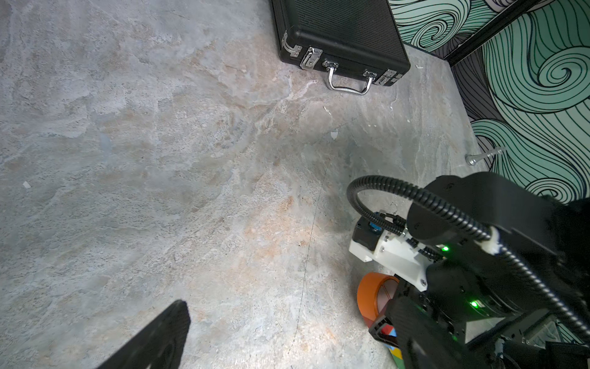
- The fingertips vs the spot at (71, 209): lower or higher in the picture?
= lower
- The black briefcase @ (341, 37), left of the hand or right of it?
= right
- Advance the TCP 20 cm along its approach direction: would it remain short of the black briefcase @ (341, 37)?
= yes
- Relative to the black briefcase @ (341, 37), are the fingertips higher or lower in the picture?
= lower
